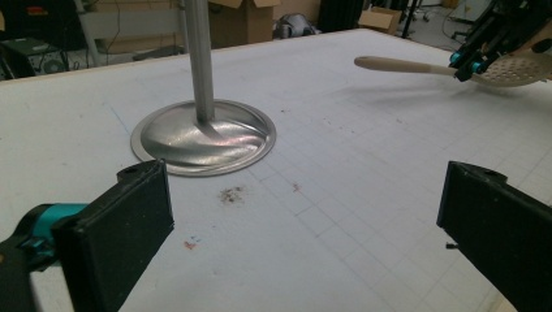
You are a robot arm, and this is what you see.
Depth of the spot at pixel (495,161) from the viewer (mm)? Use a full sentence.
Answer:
The range from the camera to the spot at pixel (495,161) is 301mm.
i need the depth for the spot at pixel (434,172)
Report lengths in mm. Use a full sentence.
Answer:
The range from the camera to the spot at pixel (434,172) is 278mm.
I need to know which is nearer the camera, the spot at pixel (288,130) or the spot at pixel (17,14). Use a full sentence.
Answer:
When the spot at pixel (288,130) and the spot at pixel (17,14) are compared by distance to the camera, the closer is the spot at pixel (288,130).
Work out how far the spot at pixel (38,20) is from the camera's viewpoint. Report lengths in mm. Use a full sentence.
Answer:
The distance between the lens and the spot at pixel (38,20) is 2019mm.
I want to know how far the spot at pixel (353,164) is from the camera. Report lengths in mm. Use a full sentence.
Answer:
The camera sees the spot at pixel (353,164) at a depth of 279mm.
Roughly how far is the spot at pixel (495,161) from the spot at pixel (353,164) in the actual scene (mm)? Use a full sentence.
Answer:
Going straight from the spot at pixel (495,161) to the spot at pixel (353,164) covers 161mm.
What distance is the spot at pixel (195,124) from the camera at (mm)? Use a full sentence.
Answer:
The z-distance from the camera to the spot at pixel (195,124) is 309mm.
